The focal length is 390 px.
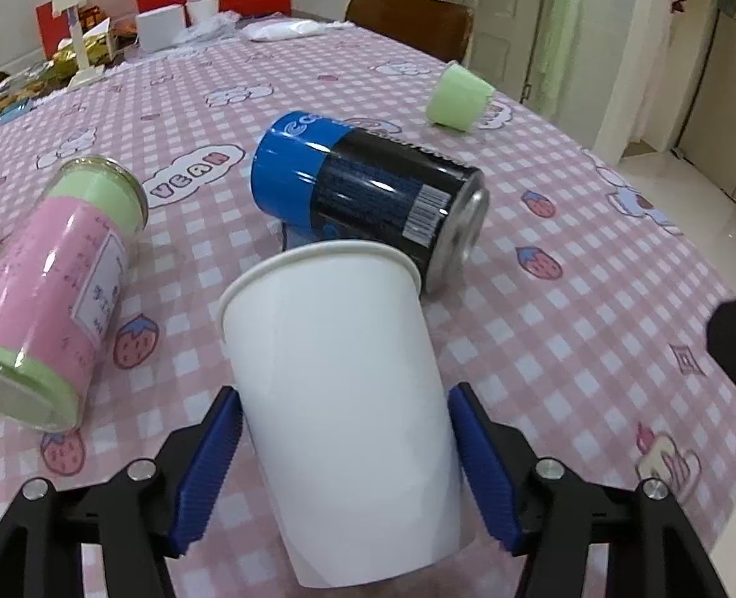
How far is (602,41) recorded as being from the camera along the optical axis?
1.411 meters

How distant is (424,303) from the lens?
0.655 feet

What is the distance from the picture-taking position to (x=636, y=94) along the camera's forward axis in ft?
4.979

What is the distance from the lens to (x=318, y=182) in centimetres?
17.6

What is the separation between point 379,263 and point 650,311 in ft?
0.677

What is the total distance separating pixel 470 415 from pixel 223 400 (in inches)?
2.73

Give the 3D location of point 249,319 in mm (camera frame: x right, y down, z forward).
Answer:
(-33, 6, 106)

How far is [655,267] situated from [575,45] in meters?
2.096

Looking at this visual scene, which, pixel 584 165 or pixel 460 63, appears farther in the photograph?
pixel 460 63

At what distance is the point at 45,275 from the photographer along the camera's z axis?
4.65 inches

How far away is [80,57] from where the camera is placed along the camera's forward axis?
1.537 ft

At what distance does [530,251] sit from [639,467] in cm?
14.6

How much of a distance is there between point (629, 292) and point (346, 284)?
21.1 cm

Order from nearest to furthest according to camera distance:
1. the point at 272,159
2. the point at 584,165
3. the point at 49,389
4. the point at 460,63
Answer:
the point at 49,389, the point at 272,159, the point at 584,165, the point at 460,63

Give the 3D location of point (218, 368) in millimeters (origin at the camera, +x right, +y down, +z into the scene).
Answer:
(-68, 32, 167)

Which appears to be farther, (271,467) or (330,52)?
(330,52)

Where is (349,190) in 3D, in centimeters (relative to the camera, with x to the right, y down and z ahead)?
(-0.8, -4.8, 17.1)

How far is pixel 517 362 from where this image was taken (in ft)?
0.591

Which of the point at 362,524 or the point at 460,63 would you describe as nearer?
the point at 362,524

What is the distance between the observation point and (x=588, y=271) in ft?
0.741

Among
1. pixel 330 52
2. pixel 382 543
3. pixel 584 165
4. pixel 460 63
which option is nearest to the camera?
pixel 382 543

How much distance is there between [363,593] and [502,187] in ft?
0.900

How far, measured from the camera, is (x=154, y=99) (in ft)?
1.272
